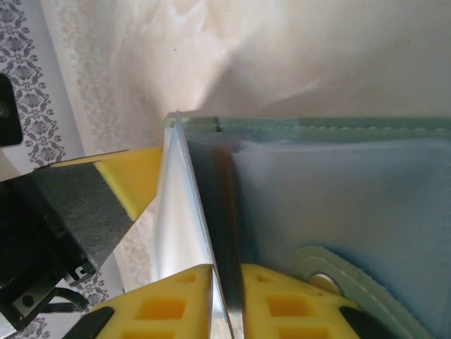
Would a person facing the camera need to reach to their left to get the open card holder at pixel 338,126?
yes

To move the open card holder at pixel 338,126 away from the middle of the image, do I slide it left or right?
right

